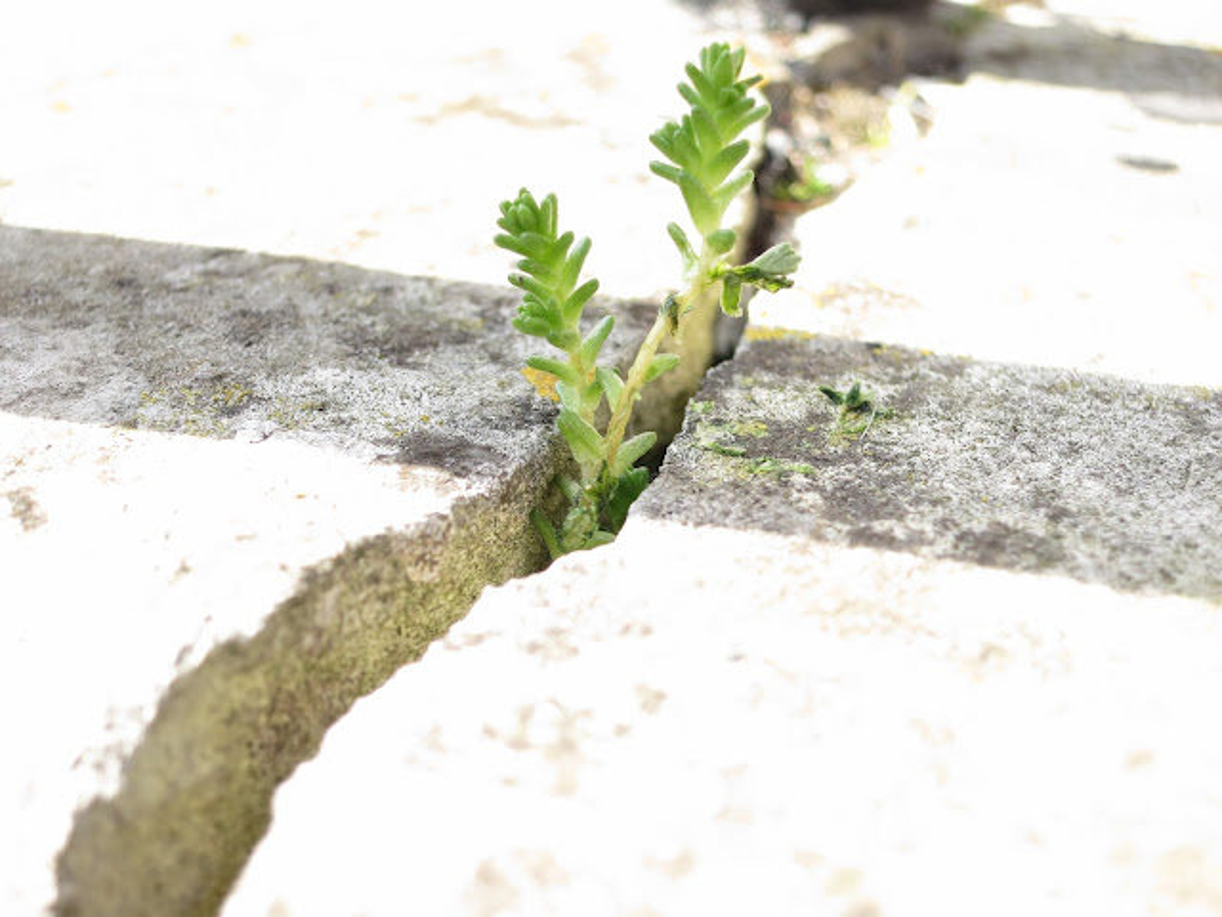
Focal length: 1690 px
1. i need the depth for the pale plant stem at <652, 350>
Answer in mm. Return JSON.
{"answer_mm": 201}
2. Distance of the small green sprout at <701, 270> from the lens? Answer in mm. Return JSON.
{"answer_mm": 199}
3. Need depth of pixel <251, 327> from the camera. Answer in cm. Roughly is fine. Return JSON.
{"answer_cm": 23}
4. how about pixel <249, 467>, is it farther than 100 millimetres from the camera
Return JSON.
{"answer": true}
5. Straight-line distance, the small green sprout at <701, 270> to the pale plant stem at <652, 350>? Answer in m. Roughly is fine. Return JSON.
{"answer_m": 0.01}
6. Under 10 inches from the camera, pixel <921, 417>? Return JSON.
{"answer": true}
